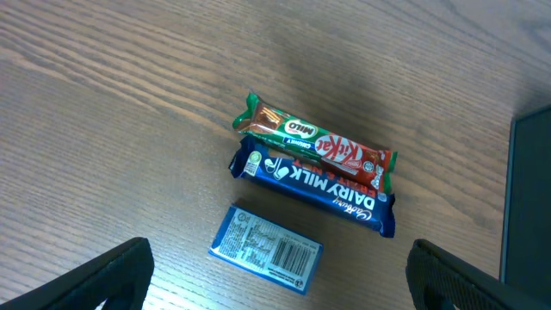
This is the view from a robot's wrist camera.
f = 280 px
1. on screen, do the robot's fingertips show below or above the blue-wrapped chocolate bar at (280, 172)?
below
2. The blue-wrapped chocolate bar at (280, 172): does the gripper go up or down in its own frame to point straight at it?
down
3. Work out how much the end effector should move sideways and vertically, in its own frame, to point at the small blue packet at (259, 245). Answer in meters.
0.012 m left, then 0.075 m down
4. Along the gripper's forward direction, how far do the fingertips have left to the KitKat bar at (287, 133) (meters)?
0.143 m
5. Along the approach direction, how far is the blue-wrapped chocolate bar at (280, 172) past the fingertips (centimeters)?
12.3 cm
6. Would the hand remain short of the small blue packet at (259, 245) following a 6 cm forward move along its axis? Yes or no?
yes
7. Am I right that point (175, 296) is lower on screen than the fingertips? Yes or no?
yes
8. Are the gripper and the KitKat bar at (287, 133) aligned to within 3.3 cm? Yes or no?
yes
